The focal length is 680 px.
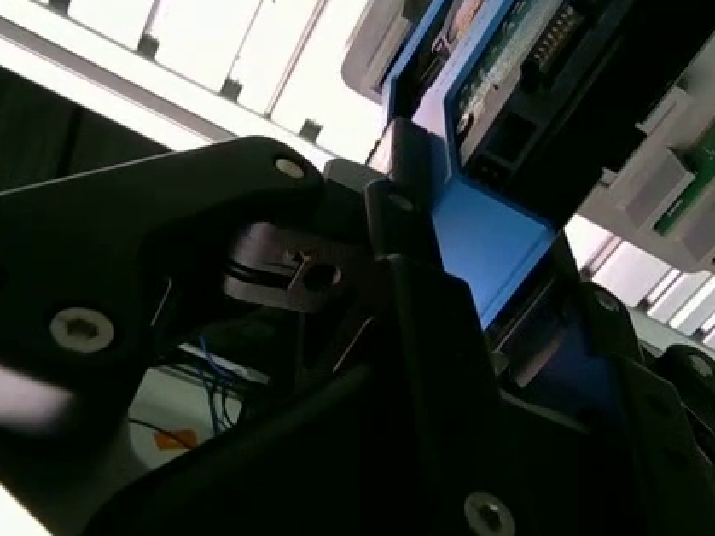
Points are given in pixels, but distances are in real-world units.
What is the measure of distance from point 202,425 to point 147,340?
140.2 centimetres

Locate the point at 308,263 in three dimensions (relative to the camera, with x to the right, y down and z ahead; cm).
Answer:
(-0.8, -0.1, 10.7)

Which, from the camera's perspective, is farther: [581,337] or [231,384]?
[231,384]

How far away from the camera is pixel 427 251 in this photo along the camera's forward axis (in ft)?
0.347

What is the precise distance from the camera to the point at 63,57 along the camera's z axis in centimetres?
31.0

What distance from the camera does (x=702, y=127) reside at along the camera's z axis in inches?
11.35

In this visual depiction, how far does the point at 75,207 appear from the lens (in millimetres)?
84

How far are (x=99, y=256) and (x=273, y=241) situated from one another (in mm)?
30

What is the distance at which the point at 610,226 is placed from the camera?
12.54 inches

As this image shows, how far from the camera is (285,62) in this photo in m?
0.299

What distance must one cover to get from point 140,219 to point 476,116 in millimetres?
70

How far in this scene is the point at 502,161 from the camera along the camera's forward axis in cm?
12.0

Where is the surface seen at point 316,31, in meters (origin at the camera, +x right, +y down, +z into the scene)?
(-0.017, -0.103, 0.291)

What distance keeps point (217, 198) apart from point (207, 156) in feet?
0.036

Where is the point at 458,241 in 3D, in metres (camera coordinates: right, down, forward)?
(0.019, -0.005, 0.126)

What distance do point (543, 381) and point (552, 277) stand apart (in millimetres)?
22

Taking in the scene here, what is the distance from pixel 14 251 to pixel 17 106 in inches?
52.13

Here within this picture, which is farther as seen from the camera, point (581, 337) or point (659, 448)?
point (581, 337)

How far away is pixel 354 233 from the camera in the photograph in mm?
112

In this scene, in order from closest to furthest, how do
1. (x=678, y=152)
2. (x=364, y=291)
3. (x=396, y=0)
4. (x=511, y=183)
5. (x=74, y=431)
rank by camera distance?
(x=74, y=431) → (x=364, y=291) → (x=511, y=183) → (x=396, y=0) → (x=678, y=152)

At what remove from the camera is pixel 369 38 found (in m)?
0.282

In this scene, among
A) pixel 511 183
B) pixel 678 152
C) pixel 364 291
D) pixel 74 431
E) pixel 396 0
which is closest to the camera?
pixel 74 431

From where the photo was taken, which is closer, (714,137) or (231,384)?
(714,137)
